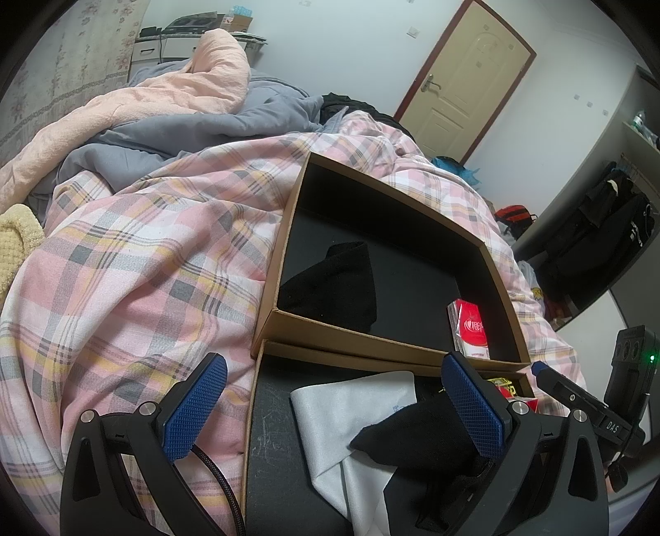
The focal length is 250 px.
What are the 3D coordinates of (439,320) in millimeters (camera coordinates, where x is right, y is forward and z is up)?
(147, 328, -57)

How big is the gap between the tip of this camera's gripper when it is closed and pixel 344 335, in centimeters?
2.6

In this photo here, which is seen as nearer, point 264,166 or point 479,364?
point 479,364

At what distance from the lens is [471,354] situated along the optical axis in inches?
11.37

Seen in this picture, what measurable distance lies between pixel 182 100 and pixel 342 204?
12.65 inches

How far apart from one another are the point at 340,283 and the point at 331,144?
25.7 centimetres

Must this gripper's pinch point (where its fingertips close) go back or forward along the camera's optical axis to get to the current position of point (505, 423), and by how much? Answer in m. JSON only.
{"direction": "back", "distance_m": 0.075}

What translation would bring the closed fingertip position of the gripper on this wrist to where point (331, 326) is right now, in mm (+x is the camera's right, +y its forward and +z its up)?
(0, 18, 7)

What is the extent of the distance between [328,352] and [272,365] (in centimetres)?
4.3

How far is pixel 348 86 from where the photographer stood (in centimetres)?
155.6

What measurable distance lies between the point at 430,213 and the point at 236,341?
0.307 m

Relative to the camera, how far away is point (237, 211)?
0.219 meters

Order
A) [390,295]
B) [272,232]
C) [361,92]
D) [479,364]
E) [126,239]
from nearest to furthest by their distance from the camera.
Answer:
[126,239]
[479,364]
[272,232]
[390,295]
[361,92]

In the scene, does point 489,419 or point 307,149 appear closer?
point 489,419

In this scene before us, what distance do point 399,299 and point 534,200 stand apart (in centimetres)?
183.8

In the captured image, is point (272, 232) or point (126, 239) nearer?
point (126, 239)

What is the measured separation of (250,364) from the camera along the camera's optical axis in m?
0.171

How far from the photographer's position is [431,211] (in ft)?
1.110

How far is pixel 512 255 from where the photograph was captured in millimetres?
419

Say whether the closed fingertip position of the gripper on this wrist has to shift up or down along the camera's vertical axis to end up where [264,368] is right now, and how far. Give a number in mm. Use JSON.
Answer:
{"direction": "down", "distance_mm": 31}

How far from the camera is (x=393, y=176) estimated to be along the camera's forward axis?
414mm

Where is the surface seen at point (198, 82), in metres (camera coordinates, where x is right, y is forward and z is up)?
(-0.237, 0.298, 0.348)

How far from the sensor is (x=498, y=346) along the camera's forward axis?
11.67 inches

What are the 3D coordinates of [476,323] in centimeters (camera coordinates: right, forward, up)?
(21.1, 32.8, -6.5)

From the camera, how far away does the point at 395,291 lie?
12.66 inches

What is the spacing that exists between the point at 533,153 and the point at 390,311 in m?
2.107

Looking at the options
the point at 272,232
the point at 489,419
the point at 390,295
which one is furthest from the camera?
the point at 390,295
